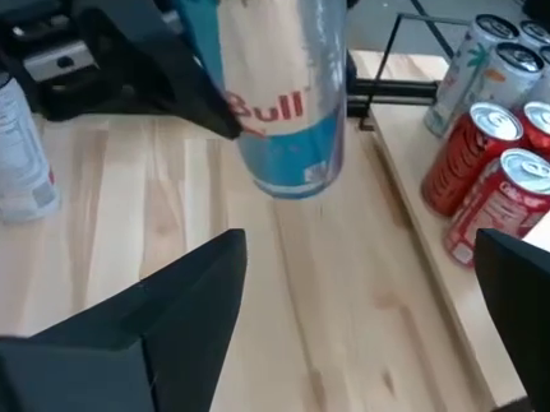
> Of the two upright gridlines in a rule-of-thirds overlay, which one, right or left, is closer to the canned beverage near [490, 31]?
right
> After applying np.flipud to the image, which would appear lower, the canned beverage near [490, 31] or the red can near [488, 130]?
the canned beverage
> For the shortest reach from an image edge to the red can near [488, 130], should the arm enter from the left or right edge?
right
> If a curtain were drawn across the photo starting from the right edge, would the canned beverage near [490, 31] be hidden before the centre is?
yes
